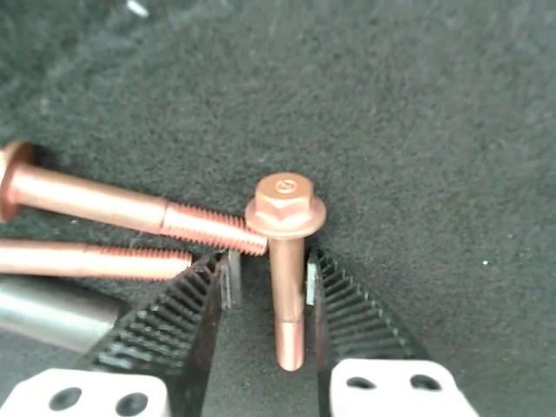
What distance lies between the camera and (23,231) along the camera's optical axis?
0.413ft

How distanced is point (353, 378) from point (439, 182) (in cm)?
7.0

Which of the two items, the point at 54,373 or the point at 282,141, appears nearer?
the point at 54,373

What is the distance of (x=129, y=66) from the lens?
0.338 feet

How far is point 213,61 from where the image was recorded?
4.03 inches

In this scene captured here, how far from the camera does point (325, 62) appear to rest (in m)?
0.10

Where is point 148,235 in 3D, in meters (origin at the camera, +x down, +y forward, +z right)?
(0.011, 0.127, -0.040)

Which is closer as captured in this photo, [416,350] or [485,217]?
[416,350]

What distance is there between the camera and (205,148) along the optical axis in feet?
0.38

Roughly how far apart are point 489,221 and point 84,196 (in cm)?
12.3

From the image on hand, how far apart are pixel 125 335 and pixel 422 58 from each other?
99mm

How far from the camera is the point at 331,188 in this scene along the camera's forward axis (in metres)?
0.12

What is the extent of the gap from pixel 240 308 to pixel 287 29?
98mm

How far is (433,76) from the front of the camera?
0.341 feet

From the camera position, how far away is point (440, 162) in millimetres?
117

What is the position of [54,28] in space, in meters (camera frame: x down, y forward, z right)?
(-0.043, 0.098, -0.054)

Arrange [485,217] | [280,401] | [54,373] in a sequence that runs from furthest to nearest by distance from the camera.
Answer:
[280,401]
[485,217]
[54,373]

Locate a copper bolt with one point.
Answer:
(287, 295)
